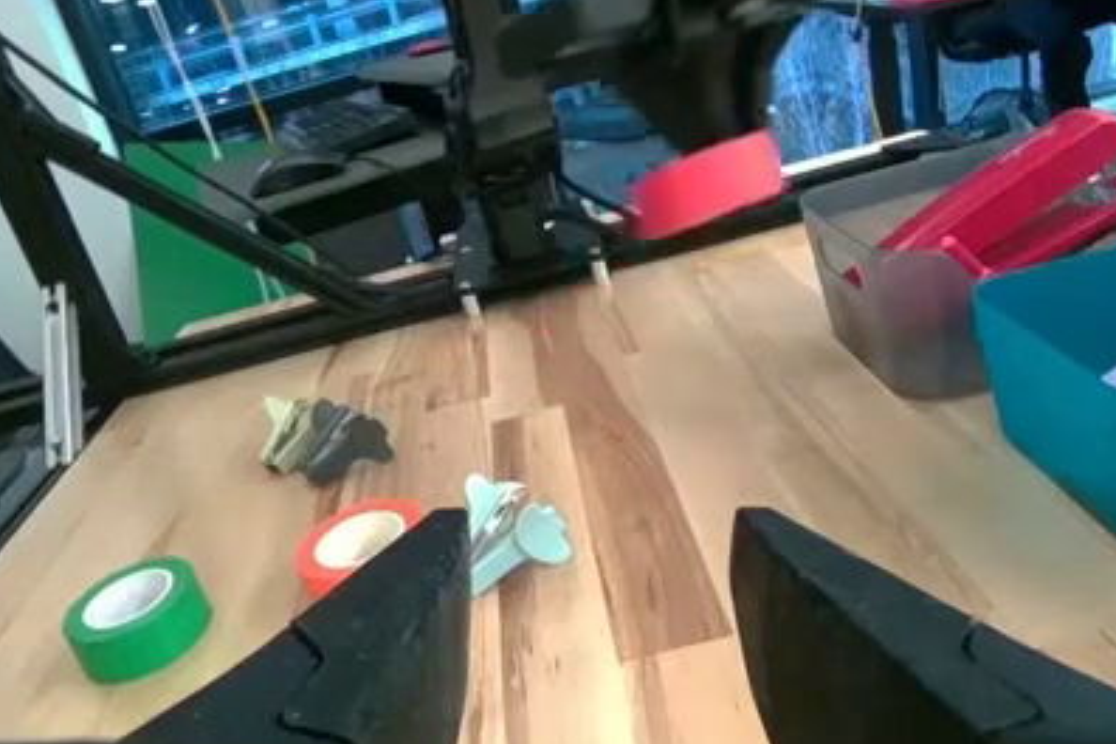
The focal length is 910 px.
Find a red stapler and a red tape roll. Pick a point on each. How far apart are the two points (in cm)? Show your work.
Red stapler: at (1038, 204), depth ≈ 47.5 cm
Red tape roll: at (370, 525), depth ≈ 43.3 cm
Difference in the image plane ≈ 38.1 cm
Depth difference = 47.5 - 43.3 = 4.2 cm
Straight-line distance = √(difference in the image plane² + depth difference²) = √(38.1² + 4.2²) = 38.3 cm
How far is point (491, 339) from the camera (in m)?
0.683
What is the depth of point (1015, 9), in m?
2.499
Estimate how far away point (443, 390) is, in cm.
62.1
